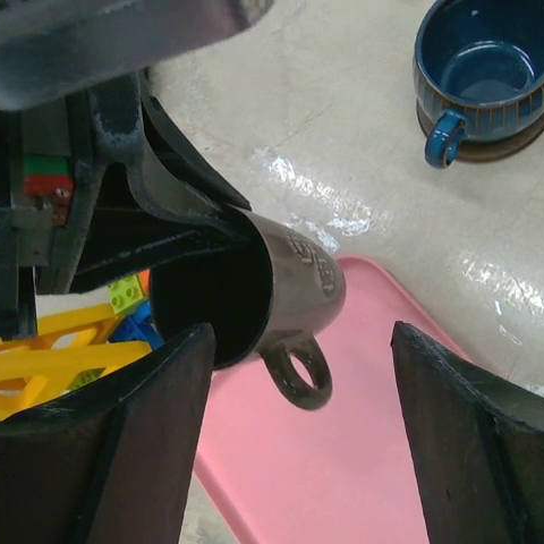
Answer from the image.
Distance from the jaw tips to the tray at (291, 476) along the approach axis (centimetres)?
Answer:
1.7 centimetres
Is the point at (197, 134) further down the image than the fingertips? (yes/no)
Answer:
No
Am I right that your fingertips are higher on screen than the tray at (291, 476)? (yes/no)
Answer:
Yes
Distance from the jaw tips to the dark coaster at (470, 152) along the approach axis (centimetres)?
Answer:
17.5 centimetres
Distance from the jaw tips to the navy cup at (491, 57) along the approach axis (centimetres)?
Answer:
22.0 centimetres
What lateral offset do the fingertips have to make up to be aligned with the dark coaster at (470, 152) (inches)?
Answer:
4.4 inches right
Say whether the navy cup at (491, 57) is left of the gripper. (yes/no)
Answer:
No
